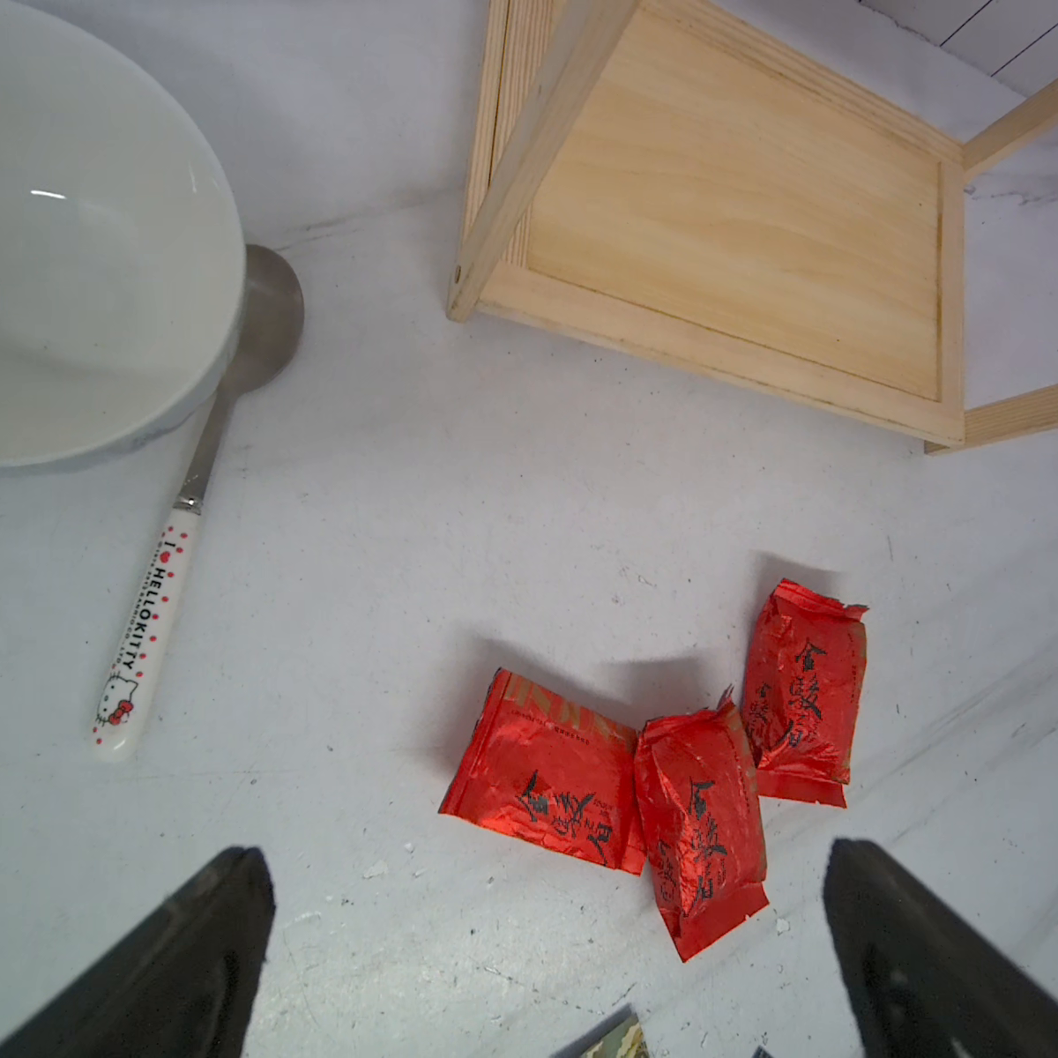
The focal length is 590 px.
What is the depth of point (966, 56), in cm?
42.9
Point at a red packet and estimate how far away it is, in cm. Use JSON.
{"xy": [540, 784], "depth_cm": 23.4}
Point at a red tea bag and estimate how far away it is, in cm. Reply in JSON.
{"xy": [698, 799], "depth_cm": 24.6}
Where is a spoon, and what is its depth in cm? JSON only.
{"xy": [269, 336], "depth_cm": 22.1}
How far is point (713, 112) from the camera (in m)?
0.297
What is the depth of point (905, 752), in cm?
33.7
